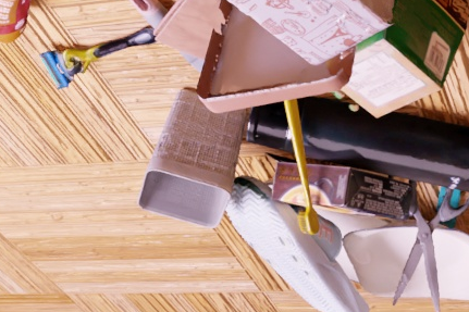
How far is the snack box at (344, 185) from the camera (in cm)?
107.3
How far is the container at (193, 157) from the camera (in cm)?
106.8
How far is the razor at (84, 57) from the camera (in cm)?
101.8
